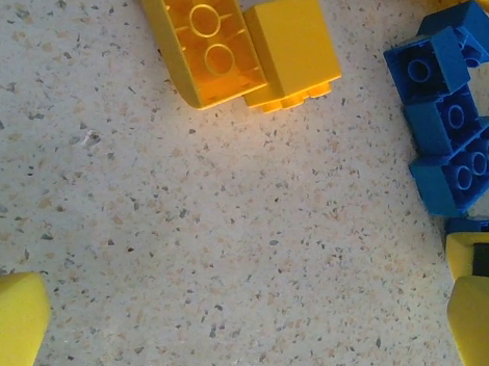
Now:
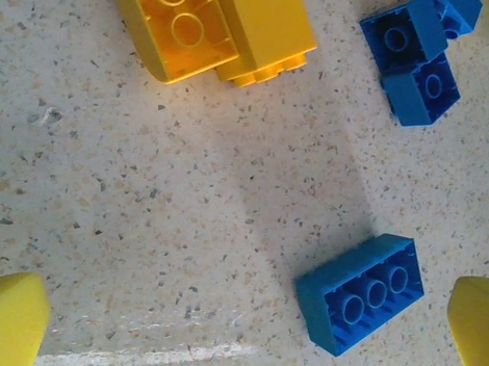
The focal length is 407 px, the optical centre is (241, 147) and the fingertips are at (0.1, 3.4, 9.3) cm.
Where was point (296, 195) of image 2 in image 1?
[318, 218]
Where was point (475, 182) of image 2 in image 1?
out of view
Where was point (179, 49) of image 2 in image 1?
[211, 77]
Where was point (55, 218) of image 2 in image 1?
[91, 235]
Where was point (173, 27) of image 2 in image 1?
[206, 57]
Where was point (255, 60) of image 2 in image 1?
[282, 88]
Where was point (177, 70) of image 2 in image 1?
[209, 97]
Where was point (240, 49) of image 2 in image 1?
[269, 77]
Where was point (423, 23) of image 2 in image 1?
[446, 55]
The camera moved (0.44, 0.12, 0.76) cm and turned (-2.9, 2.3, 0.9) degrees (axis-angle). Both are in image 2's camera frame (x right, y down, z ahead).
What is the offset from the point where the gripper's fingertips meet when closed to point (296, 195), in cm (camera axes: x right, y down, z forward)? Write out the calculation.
Match in image 1: (318, 218)
Lens distortion: small
Corrected for the turn = (318, 218) rotated by (2.9, -2.3, -0.9) degrees = (302, 195)
Parallax in x = 302 − 296 = 6 px, too small to triangulate
Depth by eye ≈ 19.9 cm
Right of the camera = (x − centre x) × depth ÷ focal length = (296 − 241) × 19.9 ÷ 407 = 2.7 cm
Down from the camera = (y − centre y) × depth ÷ focal length = (195 − 147) × 19.9 ÷ 407 = 2.3 cm
Offset = (right, down, depth) − fingertips = (2.7, 2.3, 19.9) − (0.1, 3.4, 9.3) = (2.6, -1.1, 10.6) cm
Is that point where the fingertips would close? no
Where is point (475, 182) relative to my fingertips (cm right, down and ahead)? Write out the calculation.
Match in image 1: out of view, so can't triangulate
Depth by eye ≈ 27.3 cm
Right of the camera ≈ 15.9 cm
Down from the camera ≈ 2.4 cm
Offset = (right, down, depth) − fingertips = (15.9, 2.4, 27.3) − (0.1, 3.4, 9.3) = (15.8, -1.0, 18.0) cm
Is that point where the fingertips would close? no
